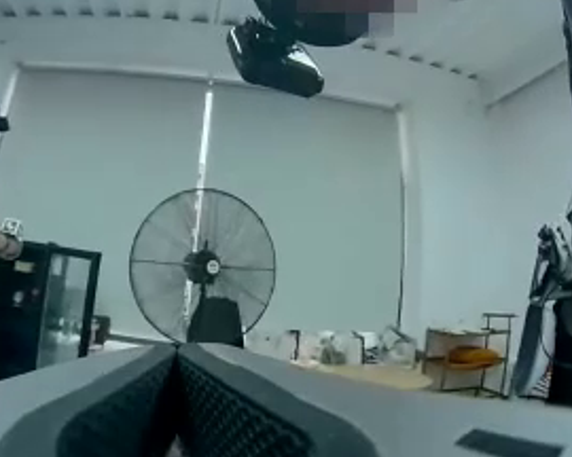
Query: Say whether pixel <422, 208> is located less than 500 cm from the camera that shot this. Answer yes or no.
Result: yes
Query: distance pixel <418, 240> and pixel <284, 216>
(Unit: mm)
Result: 1117 mm
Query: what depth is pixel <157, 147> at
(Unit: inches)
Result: 87.1 in
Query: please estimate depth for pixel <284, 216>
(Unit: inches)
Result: 98.4 in
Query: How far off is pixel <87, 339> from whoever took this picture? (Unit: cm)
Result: 123.3 cm
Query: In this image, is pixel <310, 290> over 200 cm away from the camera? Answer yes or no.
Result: yes
